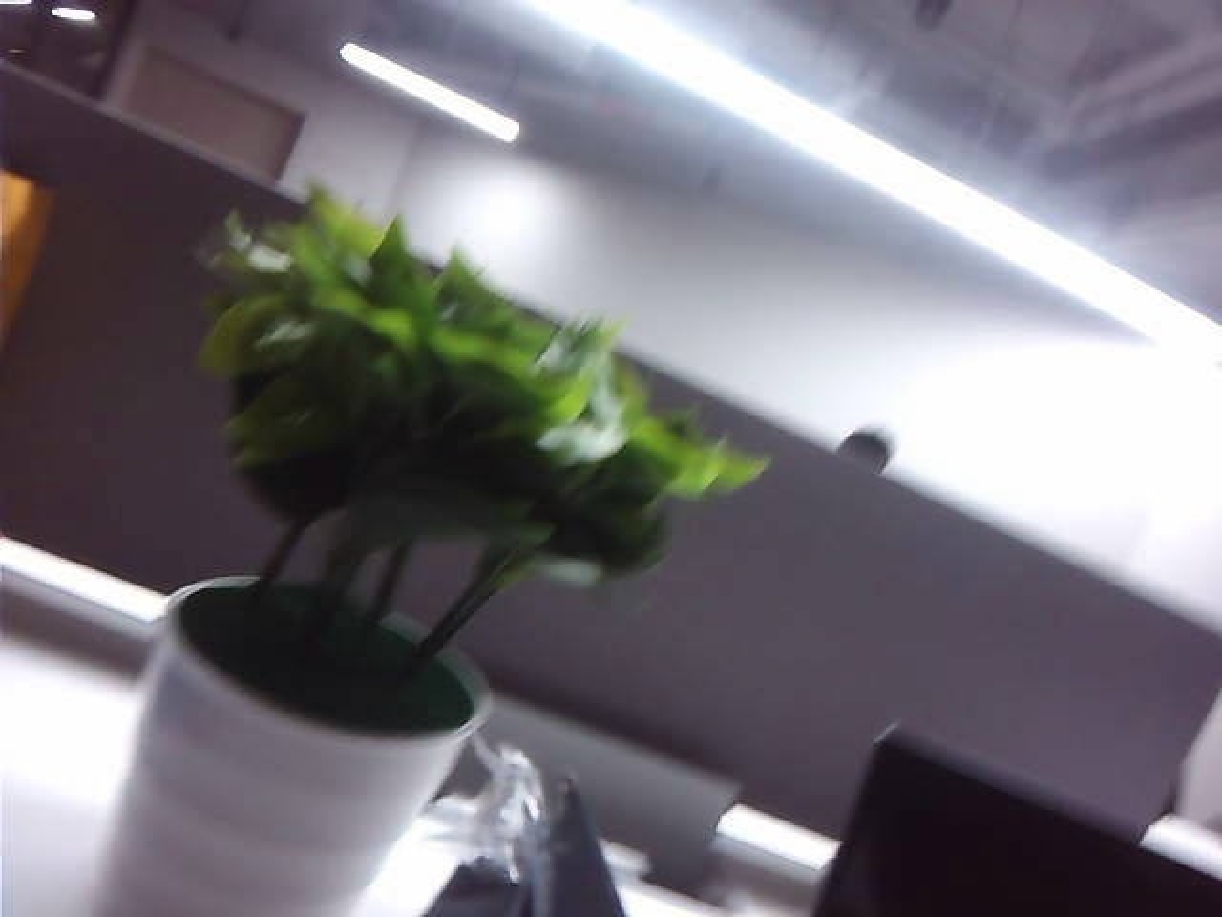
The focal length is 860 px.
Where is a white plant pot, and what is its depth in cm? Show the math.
Position in the image: (260, 810)
Edge pixels: (137, 737), (409, 823)
Apparent size = sqrt((409 - 137)^2 + (823 - 737)^2) = 285 px
True size: about 12.4 cm
Depth = focal length * true size / apparent size = 860 * 12.4 / 285 = 37.4 cm
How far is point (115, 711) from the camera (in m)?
0.55
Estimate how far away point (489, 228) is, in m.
5.91
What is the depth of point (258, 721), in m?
0.35
